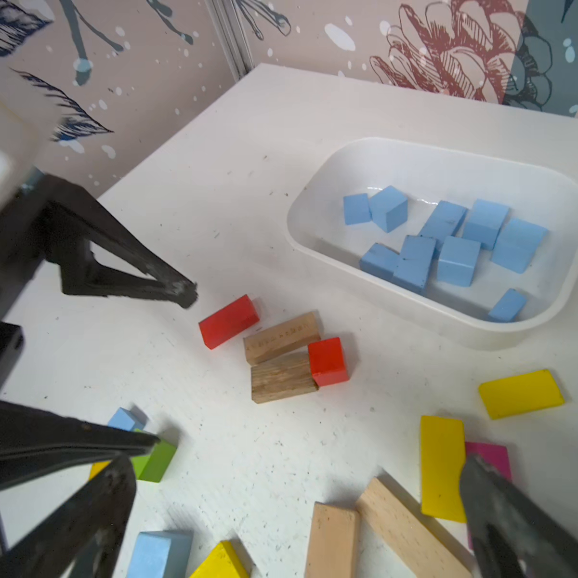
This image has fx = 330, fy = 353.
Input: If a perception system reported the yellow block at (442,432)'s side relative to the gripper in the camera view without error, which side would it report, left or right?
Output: right
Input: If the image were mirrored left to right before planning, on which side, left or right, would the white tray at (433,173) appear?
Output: left
